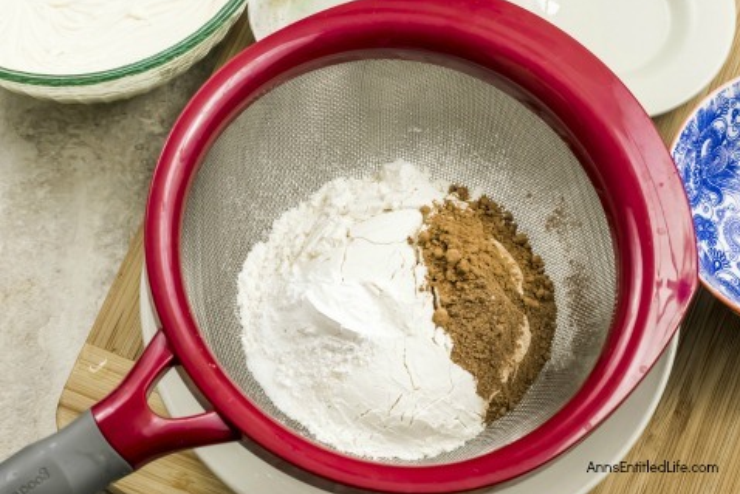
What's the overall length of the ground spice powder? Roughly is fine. 9 centimeters
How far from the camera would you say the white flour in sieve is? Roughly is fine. 63 centimeters
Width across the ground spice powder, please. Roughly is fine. 5 centimeters
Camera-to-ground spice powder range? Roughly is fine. 64 centimeters
